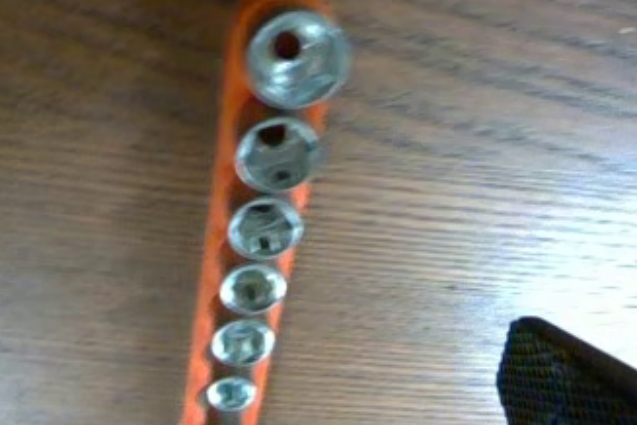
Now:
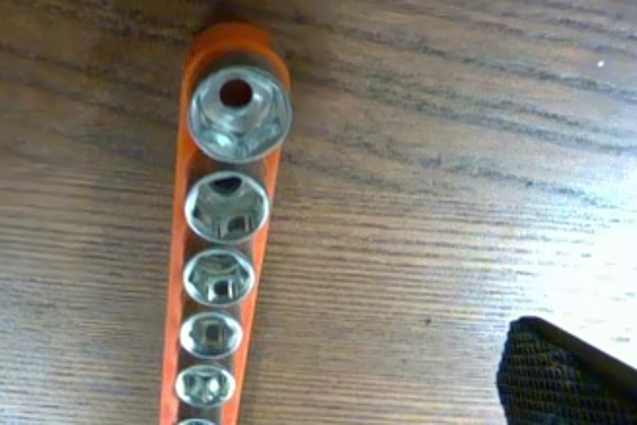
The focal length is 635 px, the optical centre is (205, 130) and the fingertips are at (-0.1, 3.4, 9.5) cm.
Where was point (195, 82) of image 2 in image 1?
[253, 29]
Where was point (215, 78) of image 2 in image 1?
[273, 25]
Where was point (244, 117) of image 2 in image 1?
[299, 65]
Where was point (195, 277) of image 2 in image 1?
[239, 230]
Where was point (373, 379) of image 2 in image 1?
[395, 347]
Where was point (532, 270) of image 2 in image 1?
[552, 236]
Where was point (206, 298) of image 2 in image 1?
[249, 252]
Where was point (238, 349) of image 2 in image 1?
[273, 309]
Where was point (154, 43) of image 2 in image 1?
[203, 1]
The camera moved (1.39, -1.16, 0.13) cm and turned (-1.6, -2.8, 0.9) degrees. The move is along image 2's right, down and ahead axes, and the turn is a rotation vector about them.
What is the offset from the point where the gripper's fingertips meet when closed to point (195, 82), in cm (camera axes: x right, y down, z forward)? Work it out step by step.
In image 1: (253, 29)
Lens distortion: small
Corrected for the turn = (253, 29) rotated by (1.6, 2.8, -0.9) degrees = (283, 9)
Parallax in x = 283 - 195 = 88 px
Pixels from centre = 283 - 205 = 78 px
Depth = (focal length * move right - pixels from centre * move ahead) / parallax = (635 * 1.39 - 78 * 0.13) / 88 = (882.65 - 10.14) / 88 = 872.51 / 88 = 9.9 cm
Right of the camera = (x - centre x) * depth / focal length = (195 - 205) * 9.9 / 635 = -0.2 cm
Down from the camera = (y - centre y) * depth / focal length = (82 - 130) * 9.9 / 635 = -0.7 cm
From the fingertips = (right, down, depth) - fingertips = (-0.2, -0.7, 9.9) - (-0.1, 3.4, 9.5) = (-0.1, -4.1, 0.4) cm
If I closed now, would that point be between the fingertips? no
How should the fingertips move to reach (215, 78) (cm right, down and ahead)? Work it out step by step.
In image 1: (273, 25)
Lens distortion: small
Corrected for the turn = (273, 25) rotated by (1.6, 2.8, -0.9) degrees = (303, 5)
Parallax in x = 303 - 215 = 88 px
Pixels from centre = 303 - 205 = 98 px
Depth = (focal length * move right - pixels from centre * move ahead) / parallax = (635 * 1.39 - 98 * 0.13) / 88 = (882.65 - 12.74) / 88 = 869.91 / 88 = 9.9 cm
Right of the camera = (x - centre x) * depth / focal length = (215 - 205) * 9.9 / 635 = 0.2 cm
Down from the camera = (y - centre y) * depth / focal length = (78 - 130) * 9.9 / 635 = -0.8 cm
From the fingertips = (right, down, depth) - fingertips = (0.2, -0.8, 9.9) - (-0.1, 3.4, 9.5) = (0.3, -4.2, 0.4) cm
If I closed now, would that point be between the fingertips? no
